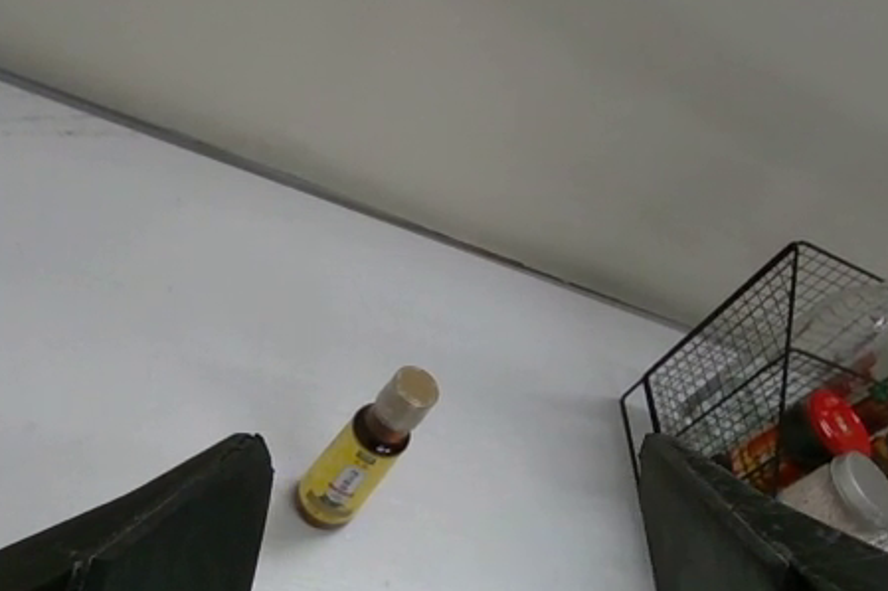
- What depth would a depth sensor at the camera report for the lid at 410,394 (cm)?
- 42.8 centimeters
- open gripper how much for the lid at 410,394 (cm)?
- 2.7 centimeters
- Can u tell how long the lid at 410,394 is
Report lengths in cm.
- 3.8 centimeters
